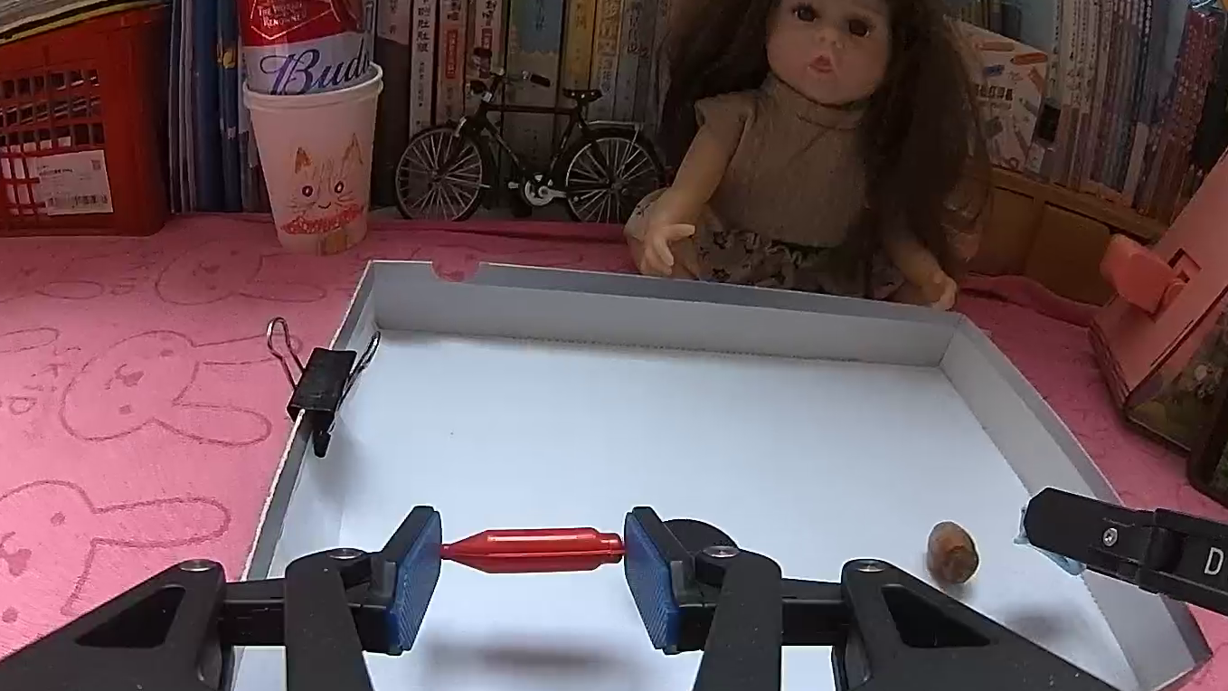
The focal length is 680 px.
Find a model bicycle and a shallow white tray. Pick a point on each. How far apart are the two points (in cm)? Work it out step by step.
Model bicycle: pixel (604, 167), depth ≈ 41.2 cm
Shallow white tray: pixel (820, 429), depth ≈ 26.9 cm
Gap in the image plane ≈ 16.9 cm
Depth gap = 41.2 − 26.9 = 14.3 cm
Distance = √(gap in the image plane² + depth gap²) = √(16.9² + 14.3²) = 22.1 cm
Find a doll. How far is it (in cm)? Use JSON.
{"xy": [820, 122], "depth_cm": 31.6}
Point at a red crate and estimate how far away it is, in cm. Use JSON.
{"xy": [81, 86], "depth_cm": 32.6}
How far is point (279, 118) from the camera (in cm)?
31.2
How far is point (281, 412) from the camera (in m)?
0.249
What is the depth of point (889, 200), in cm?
32.6
